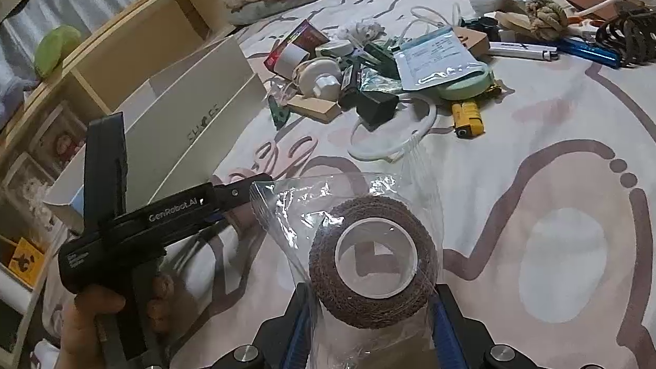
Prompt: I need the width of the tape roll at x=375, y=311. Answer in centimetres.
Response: 4.4

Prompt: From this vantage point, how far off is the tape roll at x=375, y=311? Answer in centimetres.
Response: 10.0

